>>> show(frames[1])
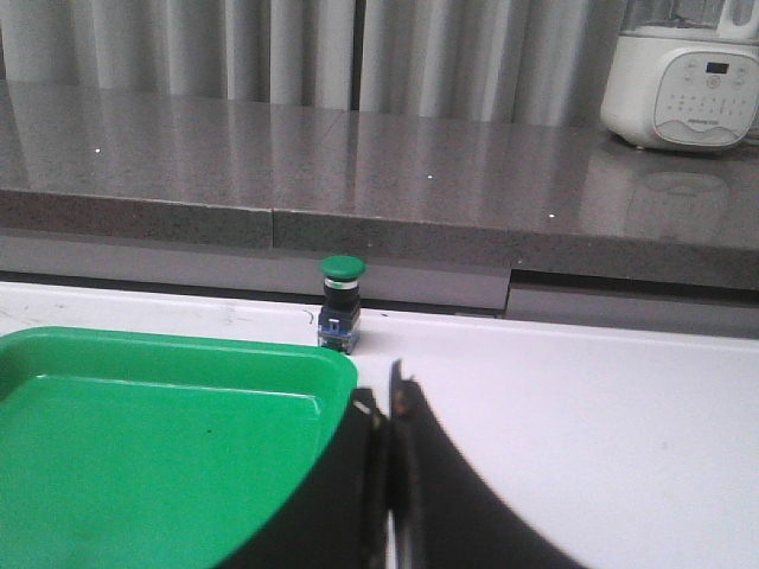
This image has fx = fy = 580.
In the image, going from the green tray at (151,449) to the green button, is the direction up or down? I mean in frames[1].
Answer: up
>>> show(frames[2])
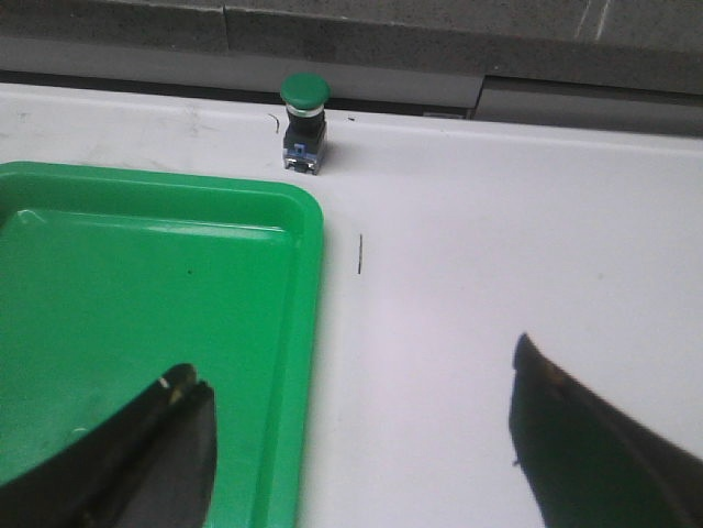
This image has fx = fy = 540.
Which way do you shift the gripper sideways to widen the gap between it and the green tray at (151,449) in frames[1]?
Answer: right
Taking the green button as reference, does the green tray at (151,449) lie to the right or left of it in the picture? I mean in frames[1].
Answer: left
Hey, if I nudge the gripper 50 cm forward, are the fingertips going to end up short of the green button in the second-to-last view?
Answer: Nope.
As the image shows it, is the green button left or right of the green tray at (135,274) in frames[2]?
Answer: right
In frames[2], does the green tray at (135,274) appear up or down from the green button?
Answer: down
